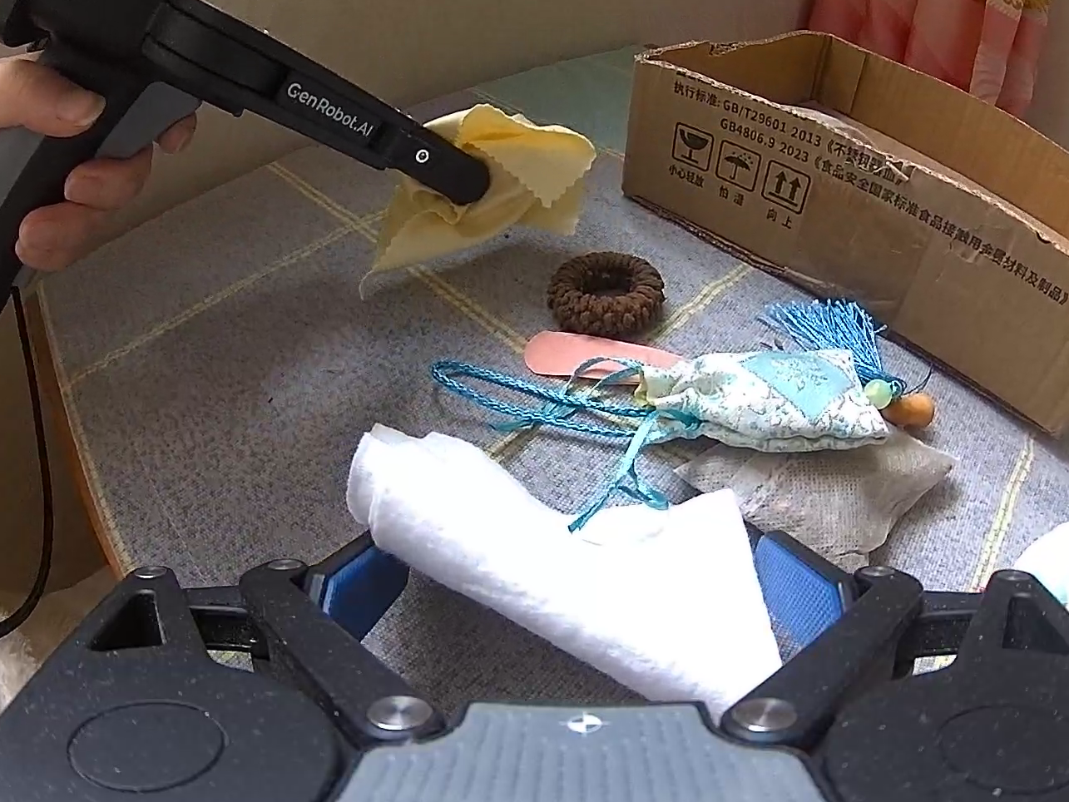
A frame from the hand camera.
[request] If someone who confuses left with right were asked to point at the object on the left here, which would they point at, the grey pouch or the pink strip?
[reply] the grey pouch
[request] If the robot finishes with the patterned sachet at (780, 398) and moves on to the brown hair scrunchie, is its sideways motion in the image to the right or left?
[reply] left
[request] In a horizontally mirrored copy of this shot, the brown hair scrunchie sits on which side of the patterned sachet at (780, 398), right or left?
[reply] right
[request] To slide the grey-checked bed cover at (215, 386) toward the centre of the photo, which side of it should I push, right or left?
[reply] left
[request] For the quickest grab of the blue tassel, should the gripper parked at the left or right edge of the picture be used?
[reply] right
